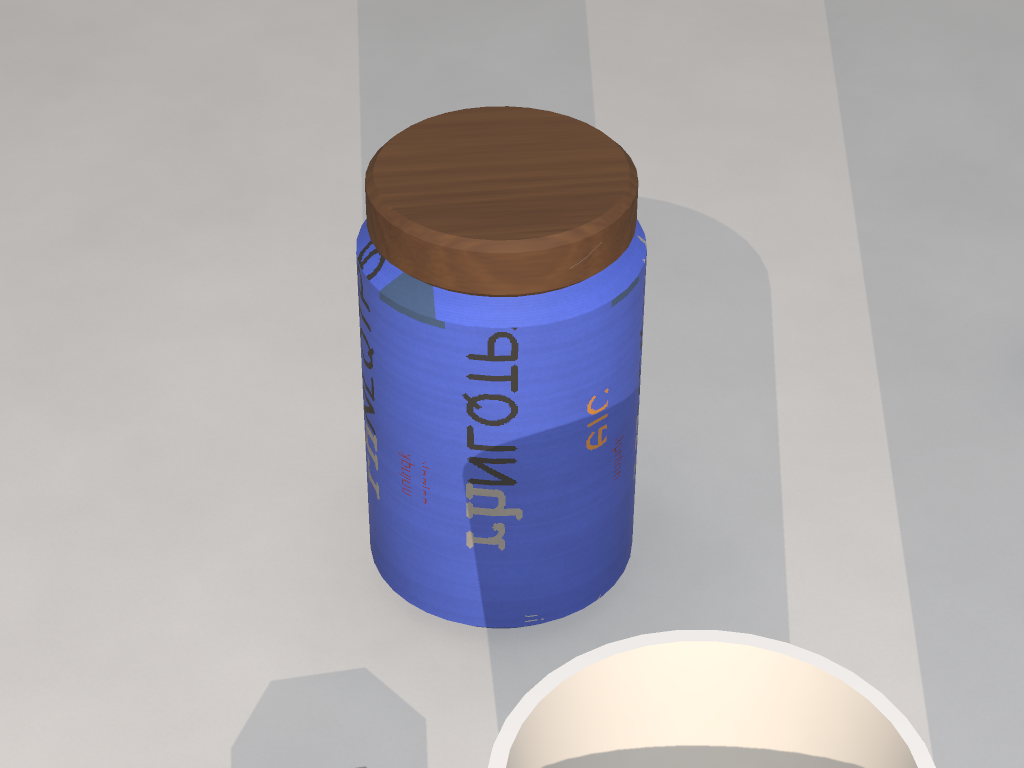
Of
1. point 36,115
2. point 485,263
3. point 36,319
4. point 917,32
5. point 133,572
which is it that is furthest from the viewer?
point 917,32

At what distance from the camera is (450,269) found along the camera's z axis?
0.467 m

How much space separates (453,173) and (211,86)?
0.954ft

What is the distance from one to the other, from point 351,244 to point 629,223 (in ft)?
0.682

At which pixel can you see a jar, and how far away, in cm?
[501,363], 47.7 cm

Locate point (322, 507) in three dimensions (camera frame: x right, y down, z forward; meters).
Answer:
(-0.051, 0.033, 0.571)

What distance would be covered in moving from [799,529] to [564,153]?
0.438 feet

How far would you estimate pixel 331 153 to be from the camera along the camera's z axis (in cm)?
71.8

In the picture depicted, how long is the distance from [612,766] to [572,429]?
4.67 inches

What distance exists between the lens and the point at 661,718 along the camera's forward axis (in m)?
0.390

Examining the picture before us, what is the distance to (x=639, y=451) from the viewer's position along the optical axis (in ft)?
1.939

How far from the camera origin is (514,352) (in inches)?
18.72

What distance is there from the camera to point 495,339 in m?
0.473

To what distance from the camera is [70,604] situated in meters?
0.541

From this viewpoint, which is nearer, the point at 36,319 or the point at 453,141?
the point at 453,141

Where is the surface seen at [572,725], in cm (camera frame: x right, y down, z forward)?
(1.1, 6.1, 38.0)

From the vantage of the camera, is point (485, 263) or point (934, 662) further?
point (934, 662)

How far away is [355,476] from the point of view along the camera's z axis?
0.582 m
